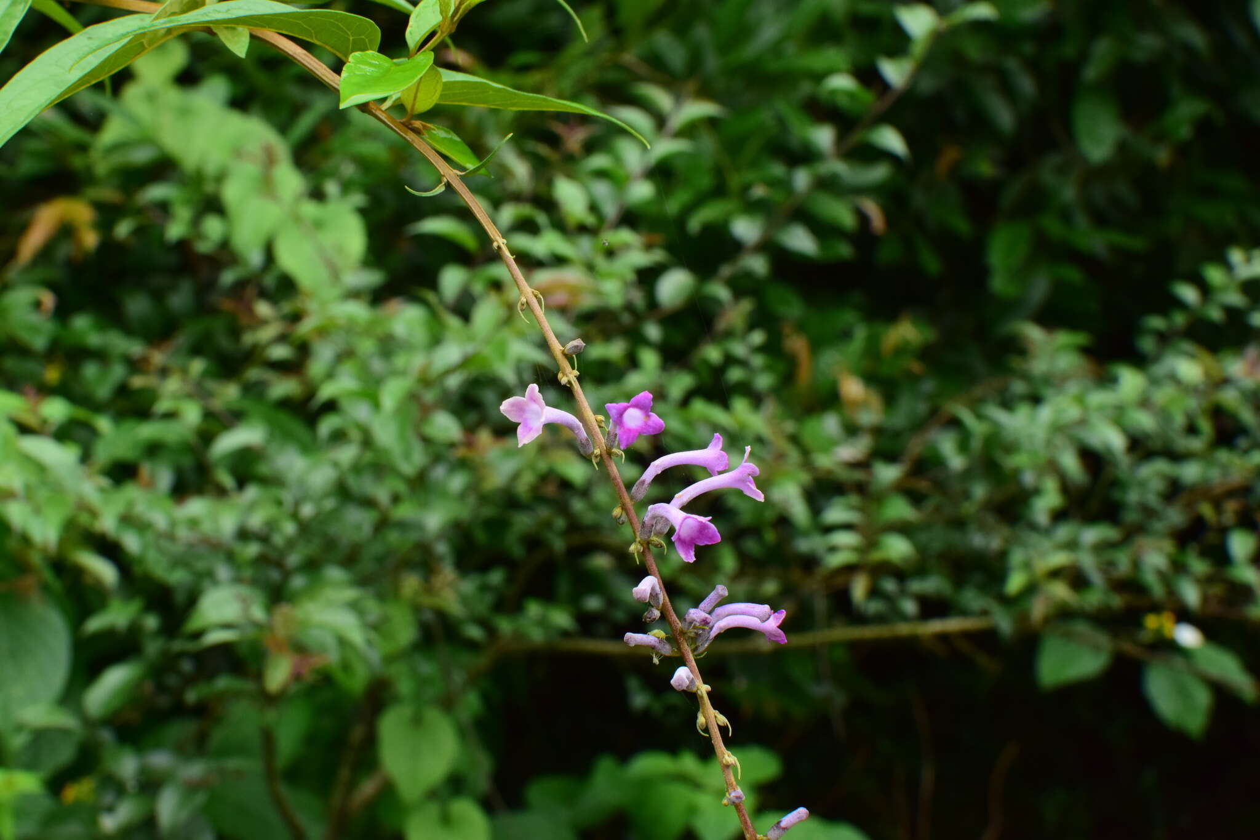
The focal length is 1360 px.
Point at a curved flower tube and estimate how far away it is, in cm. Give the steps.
Pixel: (683, 458)
Edges: (630, 490), (721, 450)
Apparent size = sqrt((721 - 630)**2 + (490 - 450)**2) = 99 px
Physical size ~ 1.7 cm
Depth = focal length * physical size / apparent size = 1360 * 1.7 / 99 = 23.4 cm
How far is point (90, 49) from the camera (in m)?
0.21
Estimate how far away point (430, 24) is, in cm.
22.9
